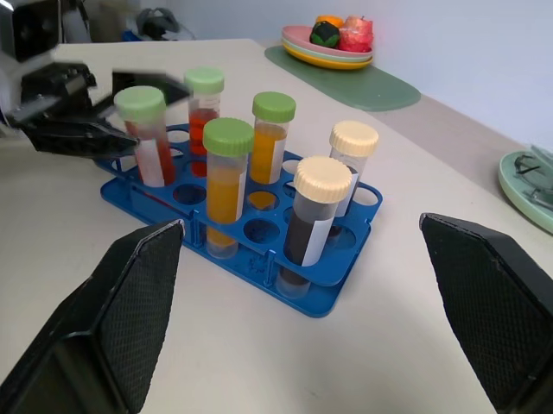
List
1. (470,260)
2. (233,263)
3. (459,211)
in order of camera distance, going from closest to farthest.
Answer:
(470,260), (233,263), (459,211)

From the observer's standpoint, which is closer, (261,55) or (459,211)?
(459,211)

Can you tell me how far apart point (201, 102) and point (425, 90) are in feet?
1.846

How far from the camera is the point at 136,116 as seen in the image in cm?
23.8

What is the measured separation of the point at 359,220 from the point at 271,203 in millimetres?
75

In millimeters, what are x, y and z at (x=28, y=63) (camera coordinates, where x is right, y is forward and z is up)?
(-170, 236, 97)

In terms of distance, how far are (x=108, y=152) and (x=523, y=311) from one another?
26.6 cm

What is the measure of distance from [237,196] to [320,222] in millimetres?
68

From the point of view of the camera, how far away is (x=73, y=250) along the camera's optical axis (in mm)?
276

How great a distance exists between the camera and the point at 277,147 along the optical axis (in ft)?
0.944

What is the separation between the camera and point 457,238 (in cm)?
8.4

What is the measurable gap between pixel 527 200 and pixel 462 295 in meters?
0.410

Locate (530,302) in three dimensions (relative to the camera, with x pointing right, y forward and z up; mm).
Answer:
(46, 61, -18)

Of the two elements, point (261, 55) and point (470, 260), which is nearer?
point (470, 260)

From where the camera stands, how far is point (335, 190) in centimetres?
19.5

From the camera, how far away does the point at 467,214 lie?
0.396m

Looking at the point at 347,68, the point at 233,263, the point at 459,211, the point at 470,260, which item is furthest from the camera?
the point at 347,68

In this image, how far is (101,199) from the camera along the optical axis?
1.063 feet

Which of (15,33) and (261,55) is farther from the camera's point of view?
(261,55)

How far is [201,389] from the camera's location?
0.695ft

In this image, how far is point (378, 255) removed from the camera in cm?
32.3

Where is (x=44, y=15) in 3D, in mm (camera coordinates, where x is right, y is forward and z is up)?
(-150, 223, 123)
